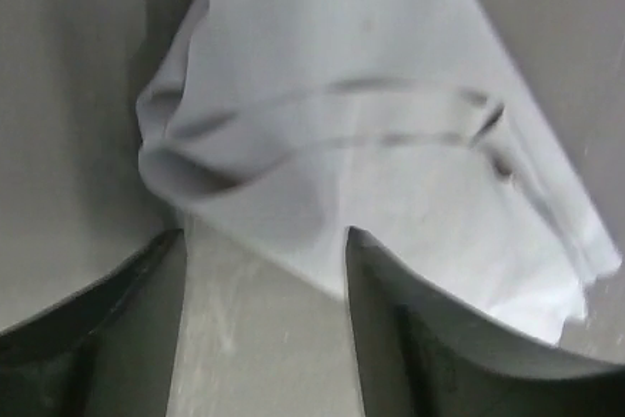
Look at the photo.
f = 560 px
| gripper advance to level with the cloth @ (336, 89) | 3 centimeters. |
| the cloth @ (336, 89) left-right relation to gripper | Right. |
